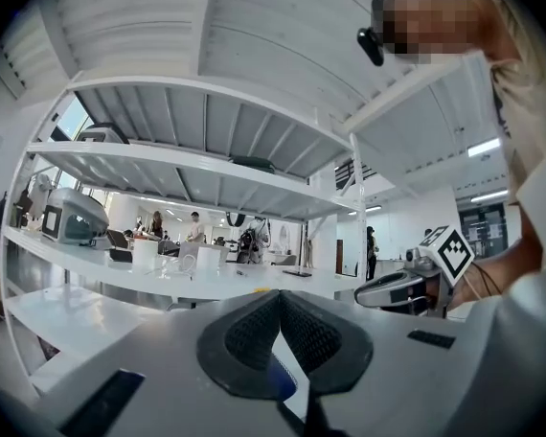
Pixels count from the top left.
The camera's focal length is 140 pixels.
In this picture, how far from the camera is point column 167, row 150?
Its depth is about 0.420 metres.
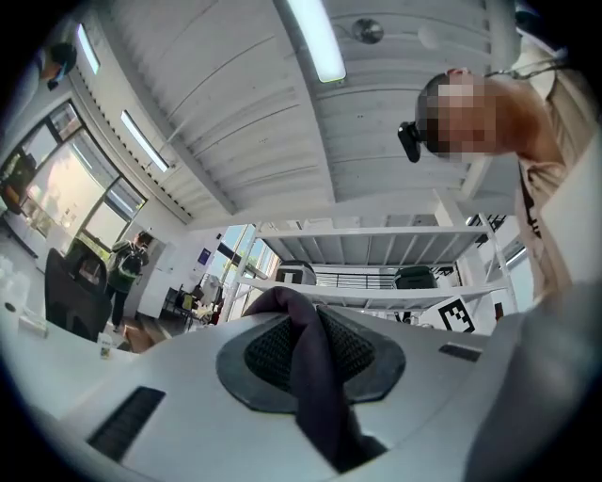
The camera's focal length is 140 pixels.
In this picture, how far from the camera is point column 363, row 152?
Its depth is about 1.413 metres.
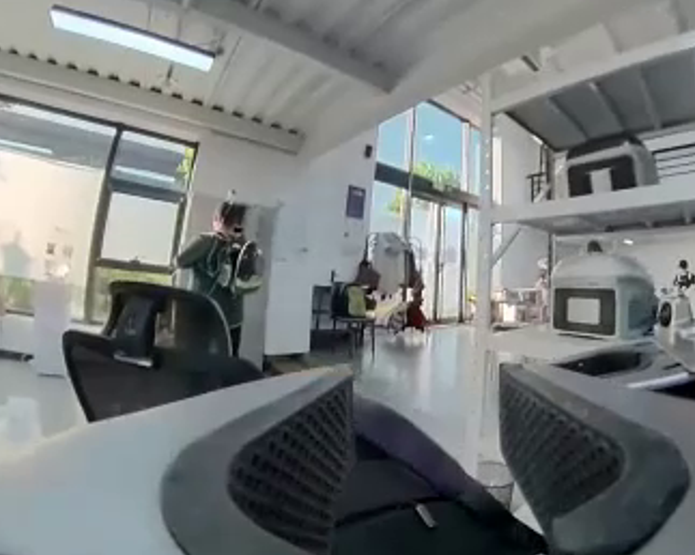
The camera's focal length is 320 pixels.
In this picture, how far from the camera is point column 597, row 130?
Its depth is about 1.019 metres.
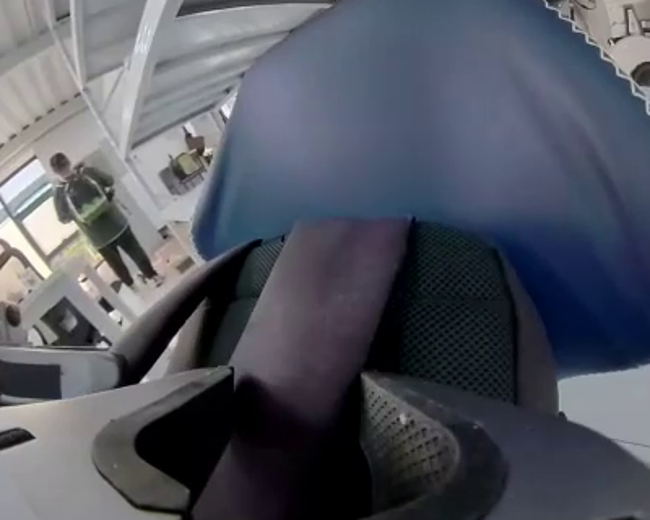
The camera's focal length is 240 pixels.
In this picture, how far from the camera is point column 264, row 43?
Its depth is about 0.609 metres.
